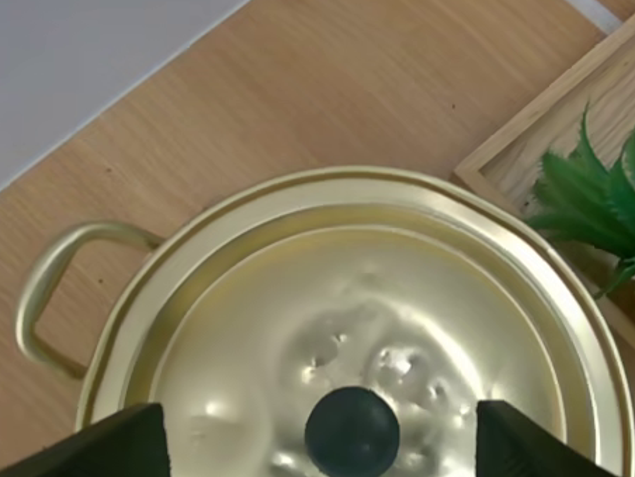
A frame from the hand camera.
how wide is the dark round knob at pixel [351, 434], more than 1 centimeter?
yes

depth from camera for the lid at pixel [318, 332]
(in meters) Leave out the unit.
0.173

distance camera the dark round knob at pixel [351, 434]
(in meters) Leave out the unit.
0.154

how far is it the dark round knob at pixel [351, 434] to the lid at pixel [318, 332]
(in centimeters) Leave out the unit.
3.5

